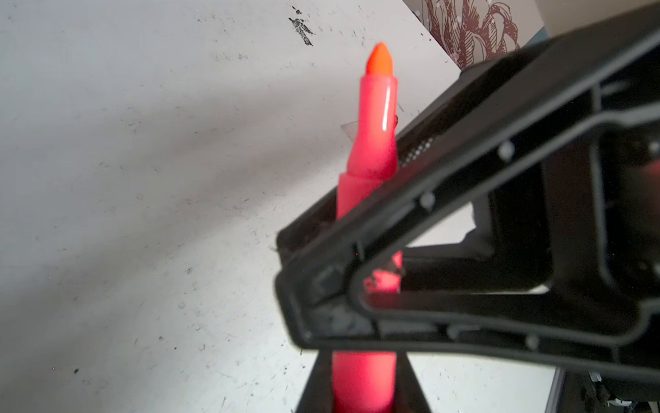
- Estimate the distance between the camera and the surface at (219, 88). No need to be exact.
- approximately 30 cm
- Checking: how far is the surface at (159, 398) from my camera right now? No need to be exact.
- approximately 20 cm
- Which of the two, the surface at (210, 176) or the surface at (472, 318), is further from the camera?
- the surface at (210, 176)
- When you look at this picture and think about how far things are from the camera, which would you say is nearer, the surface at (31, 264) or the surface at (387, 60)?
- the surface at (387, 60)
